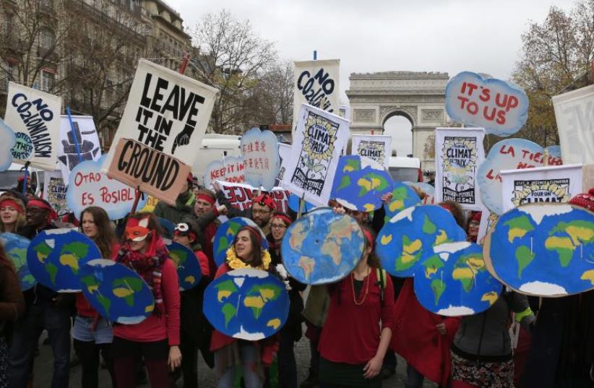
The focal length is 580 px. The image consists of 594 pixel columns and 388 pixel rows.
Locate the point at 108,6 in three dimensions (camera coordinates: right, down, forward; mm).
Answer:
(-10769, -10707, 32969)

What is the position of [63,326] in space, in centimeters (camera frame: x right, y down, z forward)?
(-188, 106, 463)

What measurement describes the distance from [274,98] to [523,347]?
45412 millimetres

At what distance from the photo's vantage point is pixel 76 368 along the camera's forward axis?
606 cm

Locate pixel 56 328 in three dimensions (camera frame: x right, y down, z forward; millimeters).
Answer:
(-1923, 1076, 4613)

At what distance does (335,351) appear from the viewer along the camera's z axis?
3.67 metres

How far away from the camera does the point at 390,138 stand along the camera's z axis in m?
10.6

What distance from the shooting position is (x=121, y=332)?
397 cm

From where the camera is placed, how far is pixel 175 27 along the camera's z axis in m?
62.9

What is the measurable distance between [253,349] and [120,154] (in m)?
1.84

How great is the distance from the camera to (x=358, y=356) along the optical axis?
11.9 ft

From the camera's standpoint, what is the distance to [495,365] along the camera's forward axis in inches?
150

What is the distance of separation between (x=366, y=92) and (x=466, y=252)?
57.7m

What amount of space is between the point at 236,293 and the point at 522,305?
194 centimetres

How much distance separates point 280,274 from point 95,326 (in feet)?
4.88

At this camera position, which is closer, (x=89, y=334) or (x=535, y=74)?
(x=89, y=334)

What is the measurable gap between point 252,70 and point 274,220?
35.2 metres

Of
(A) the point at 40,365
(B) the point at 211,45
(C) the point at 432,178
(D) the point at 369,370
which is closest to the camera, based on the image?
(D) the point at 369,370

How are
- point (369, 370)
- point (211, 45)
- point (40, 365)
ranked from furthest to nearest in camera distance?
point (211, 45) → point (40, 365) → point (369, 370)

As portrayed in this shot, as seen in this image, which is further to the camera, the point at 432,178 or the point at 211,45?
the point at 211,45

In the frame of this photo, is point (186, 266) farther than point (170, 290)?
Yes

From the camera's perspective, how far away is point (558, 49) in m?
27.1

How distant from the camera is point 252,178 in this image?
7.94 metres
